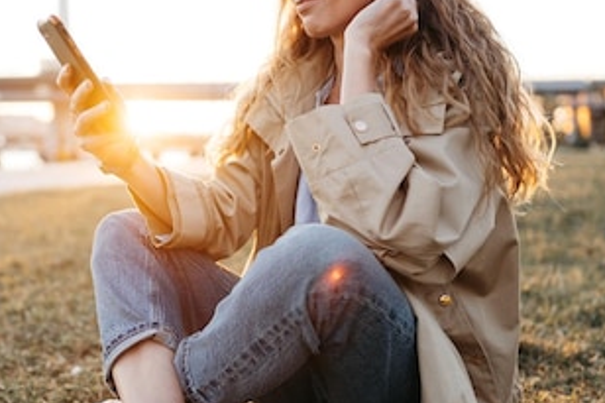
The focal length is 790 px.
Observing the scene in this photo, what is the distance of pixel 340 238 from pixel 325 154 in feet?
0.86

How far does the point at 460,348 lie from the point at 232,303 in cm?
52

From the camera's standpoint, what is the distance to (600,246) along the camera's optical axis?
5619 millimetres

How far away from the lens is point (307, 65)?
218cm

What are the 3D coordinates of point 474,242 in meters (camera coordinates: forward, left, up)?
(1.70, -0.36, -0.09)

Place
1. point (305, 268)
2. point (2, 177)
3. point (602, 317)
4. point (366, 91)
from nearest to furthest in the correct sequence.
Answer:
point (305, 268) → point (366, 91) → point (602, 317) → point (2, 177)

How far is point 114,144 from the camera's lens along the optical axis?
6.11ft

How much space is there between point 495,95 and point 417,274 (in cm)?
50

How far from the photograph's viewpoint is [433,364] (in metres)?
1.65

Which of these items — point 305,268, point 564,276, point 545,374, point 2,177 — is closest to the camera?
point 305,268

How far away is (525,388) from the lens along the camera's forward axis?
2.65 m

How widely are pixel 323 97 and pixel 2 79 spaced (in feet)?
159

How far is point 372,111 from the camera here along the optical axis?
177 cm

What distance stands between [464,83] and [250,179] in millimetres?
614

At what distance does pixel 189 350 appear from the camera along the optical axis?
1663mm

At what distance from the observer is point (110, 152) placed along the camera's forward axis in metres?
1.86

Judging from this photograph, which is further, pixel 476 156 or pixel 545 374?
pixel 545 374

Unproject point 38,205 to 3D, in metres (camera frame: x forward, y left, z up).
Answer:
(10.43, 3.56, -0.05)

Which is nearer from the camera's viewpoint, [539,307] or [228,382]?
[228,382]

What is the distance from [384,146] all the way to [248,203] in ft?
1.73

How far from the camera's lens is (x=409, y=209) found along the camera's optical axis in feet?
5.40

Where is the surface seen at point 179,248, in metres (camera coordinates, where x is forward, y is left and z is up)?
(1.99, 0.31, -0.12)

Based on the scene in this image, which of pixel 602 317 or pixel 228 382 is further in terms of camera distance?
pixel 602 317
